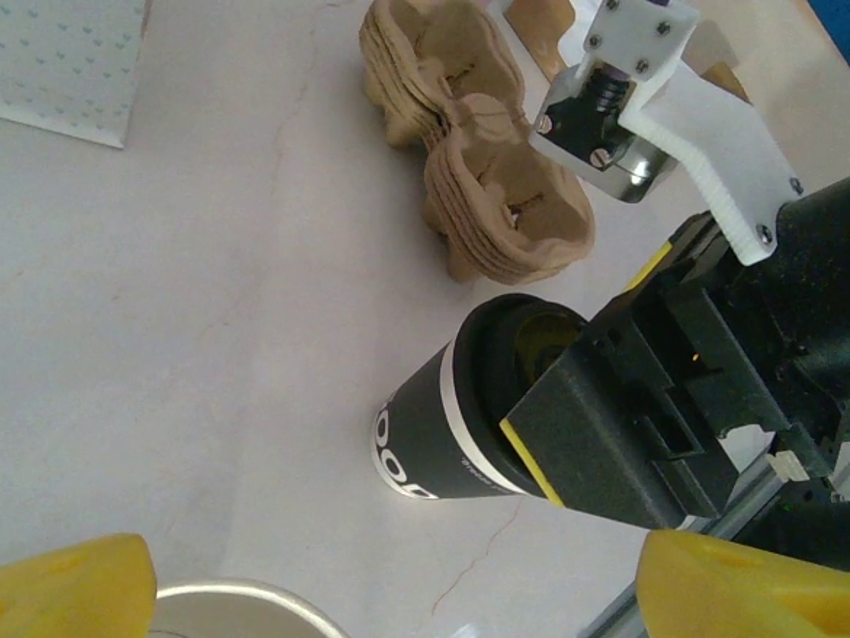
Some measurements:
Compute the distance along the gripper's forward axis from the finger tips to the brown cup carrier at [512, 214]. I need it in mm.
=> The brown cup carrier at [512, 214]: 341 mm.
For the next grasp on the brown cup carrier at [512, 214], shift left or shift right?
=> Right for the brown cup carrier at [512, 214].
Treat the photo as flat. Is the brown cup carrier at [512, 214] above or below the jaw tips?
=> The brown cup carrier at [512, 214] appears above the jaw tips in the photo.
